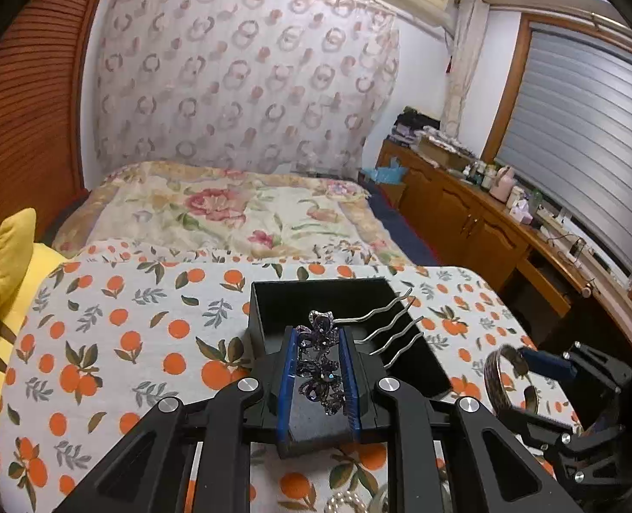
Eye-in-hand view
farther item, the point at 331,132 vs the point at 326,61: The point at 331,132.
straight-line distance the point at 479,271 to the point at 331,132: 1.49 meters.
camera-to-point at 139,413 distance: 0.14 meters.
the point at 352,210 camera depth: 1.21 meters.
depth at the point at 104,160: 1.44 meters.
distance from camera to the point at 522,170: 1.37 meters.
